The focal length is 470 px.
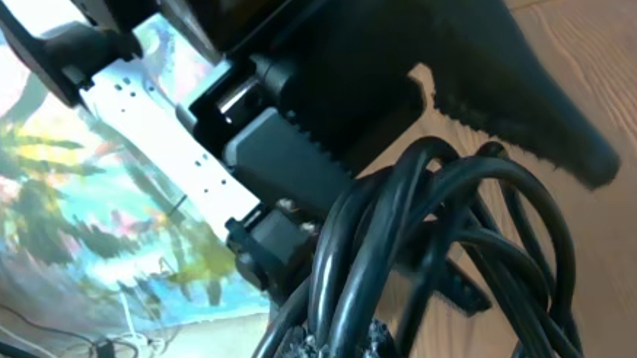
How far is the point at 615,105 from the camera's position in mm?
633

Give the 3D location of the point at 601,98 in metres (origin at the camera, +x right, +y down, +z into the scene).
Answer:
(0.393, -0.112, 0.655)

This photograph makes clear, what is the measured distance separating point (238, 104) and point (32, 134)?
119.1 cm

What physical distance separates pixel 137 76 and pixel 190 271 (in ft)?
3.706

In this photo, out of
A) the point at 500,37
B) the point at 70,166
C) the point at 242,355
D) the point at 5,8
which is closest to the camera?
the point at 500,37

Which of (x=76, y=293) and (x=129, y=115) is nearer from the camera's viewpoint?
(x=129, y=115)

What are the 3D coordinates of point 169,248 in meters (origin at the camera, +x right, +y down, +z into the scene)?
(-0.441, 0.208, 1.404)

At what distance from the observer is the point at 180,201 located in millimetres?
1276

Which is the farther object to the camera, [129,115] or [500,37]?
[129,115]

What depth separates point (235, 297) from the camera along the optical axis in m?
1.553

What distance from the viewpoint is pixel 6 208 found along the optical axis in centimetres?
130.0

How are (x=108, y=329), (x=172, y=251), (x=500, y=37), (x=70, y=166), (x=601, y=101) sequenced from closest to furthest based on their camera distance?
(x=500, y=37)
(x=601, y=101)
(x=70, y=166)
(x=172, y=251)
(x=108, y=329)

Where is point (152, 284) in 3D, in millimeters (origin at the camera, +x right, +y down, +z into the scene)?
(-535, 343, 1514)

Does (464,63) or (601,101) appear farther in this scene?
(601,101)

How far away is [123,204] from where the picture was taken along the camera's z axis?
1.288 m

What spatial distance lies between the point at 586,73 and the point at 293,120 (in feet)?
2.291

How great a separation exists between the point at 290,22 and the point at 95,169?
120.2 centimetres

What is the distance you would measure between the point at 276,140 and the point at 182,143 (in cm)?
31.7

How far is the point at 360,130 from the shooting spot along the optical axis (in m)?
0.169

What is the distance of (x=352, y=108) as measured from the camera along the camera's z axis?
161 mm

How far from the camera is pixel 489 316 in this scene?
0.476 metres

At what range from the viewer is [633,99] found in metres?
0.632

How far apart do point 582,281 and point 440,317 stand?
14.7 centimetres
